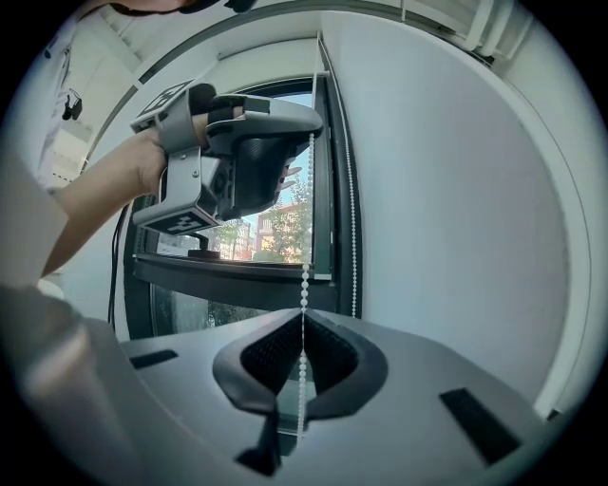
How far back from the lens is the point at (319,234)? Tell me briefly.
Around 277 millimeters.
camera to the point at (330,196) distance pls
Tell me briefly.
Roughly 288 millimeters from the viewpoint.
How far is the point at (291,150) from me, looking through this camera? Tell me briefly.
Somewhere near 128 millimeters.
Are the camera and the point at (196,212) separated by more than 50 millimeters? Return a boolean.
true
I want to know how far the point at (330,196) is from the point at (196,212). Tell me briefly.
They're about 248 millimeters apart.
